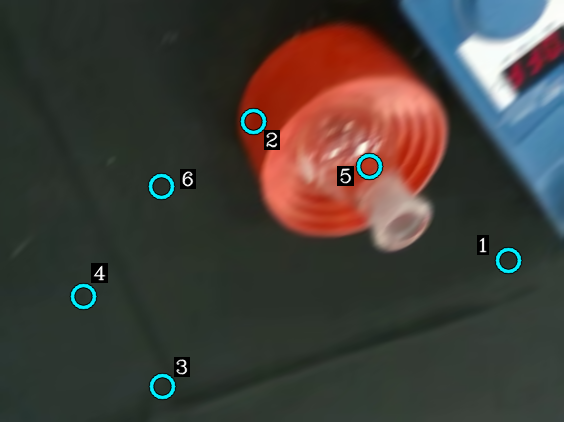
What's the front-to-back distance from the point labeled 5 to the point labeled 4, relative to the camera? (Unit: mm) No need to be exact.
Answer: 91
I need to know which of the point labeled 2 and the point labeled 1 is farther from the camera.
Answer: point labeled 1
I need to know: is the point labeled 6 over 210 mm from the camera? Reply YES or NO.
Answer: YES
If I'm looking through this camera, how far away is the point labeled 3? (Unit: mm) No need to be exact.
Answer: 496
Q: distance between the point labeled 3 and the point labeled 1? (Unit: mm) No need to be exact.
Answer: 268
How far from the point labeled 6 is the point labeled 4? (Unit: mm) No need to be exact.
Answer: 95
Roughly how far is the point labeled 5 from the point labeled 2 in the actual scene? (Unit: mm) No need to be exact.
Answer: 62
